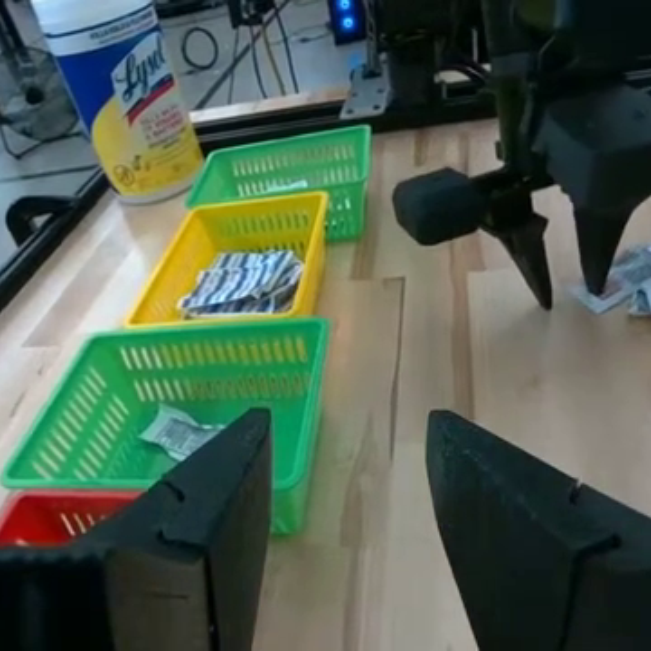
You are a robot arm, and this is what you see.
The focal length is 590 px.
Question: The green bin at (217, 369) sideways from the fingers: how far?
Answer: The sideways correction needed to align the end effector with the green bin at (217, 369) is 6cm left.

Question: How close are the fingertips to the yellow bin at (279, 223), distance-wise?
Answer: The yellow bin at (279, 223) is located 37cm from the end effector's fingertips.

